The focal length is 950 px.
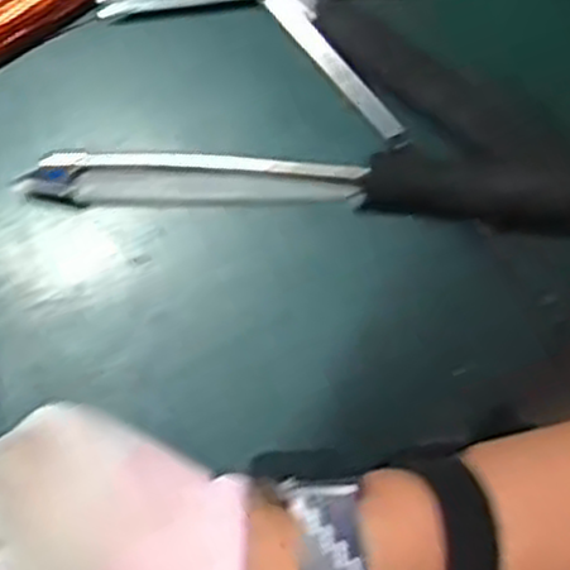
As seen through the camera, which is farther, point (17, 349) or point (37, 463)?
point (17, 349)

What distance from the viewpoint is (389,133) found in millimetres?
452

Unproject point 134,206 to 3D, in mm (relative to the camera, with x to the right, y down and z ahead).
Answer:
(-71, -37, 442)

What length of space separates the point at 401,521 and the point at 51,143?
236mm

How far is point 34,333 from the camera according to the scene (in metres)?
0.431

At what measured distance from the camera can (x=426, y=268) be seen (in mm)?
441

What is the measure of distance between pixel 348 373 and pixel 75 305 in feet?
0.421

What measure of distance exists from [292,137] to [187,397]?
13.3 centimetres

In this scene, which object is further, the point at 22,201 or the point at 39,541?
the point at 22,201

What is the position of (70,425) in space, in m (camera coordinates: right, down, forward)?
(-0.073, 0.047, 0.324)

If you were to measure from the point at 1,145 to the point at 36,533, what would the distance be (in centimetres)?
20.8

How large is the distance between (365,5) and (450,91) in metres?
0.058

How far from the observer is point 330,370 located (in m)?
0.439

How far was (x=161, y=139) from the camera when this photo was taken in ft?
1.488

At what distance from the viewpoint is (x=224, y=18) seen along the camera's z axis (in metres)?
0.457

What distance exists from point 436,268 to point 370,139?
68 millimetres

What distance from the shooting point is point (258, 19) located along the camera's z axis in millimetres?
457

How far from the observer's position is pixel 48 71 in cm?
44.7

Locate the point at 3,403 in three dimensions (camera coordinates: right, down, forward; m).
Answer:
(-0.126, 0.053, 0.423)

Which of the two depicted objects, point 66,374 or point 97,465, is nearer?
point 97,465

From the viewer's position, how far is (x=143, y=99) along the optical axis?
0.454 metres
